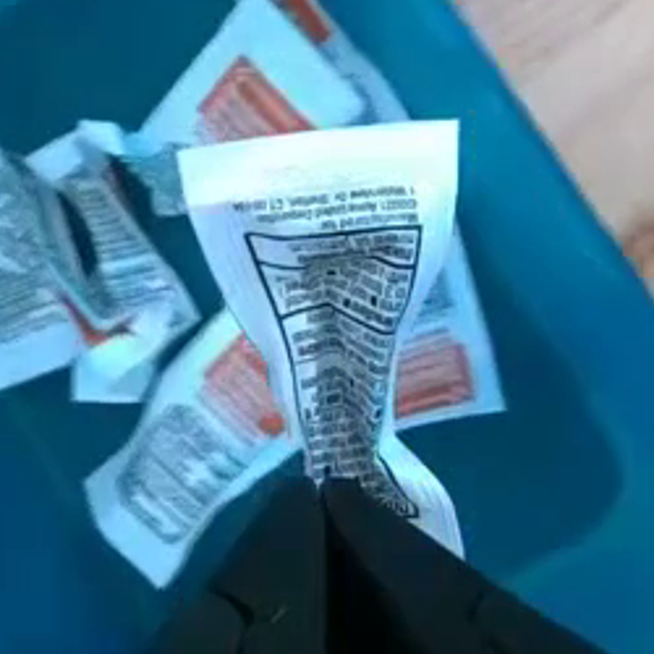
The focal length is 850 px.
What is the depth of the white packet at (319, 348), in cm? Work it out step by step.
Actual size ~ 4.2 cm
Opposite edges: (317, 130), (321, 476)
Size in pixels = sqrt((321 - 317)**2 + (476 - 130)**2) = 346 px
Distance = focal length * actual size / size in pixels = 850 * 4.2 / 346 = 10.3 cm
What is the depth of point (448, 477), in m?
0.178
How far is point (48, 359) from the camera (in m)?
0.184
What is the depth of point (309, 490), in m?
0.101
